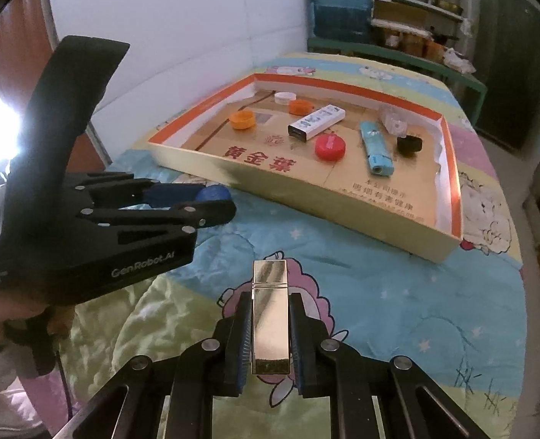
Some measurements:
The scene depth at the gold metallic lighter located at [270, 317] is 4.1 inches.
Comparing pixel [269, 164] with pixel [263, 265], the object at greater depth is pixel [269, 164].
Measured point to point, the gold metallic lighter located at [270, 317] and pixel [263, 265] are 1.1 inches apart.
Between pixel [84, 298] and pixel [304, 193], the one more in the foreground is pixel [84, 298].
